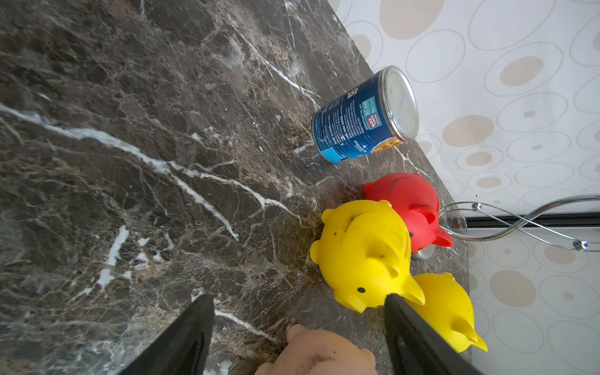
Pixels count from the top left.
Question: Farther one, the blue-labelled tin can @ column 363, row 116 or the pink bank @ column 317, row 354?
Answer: blue-labelled tin can

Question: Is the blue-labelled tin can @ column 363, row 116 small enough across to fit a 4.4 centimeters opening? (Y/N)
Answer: N

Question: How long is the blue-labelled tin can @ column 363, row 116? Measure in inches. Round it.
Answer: 5

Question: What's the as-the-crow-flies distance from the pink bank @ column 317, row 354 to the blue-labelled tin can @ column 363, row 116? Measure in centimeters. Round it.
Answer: 22

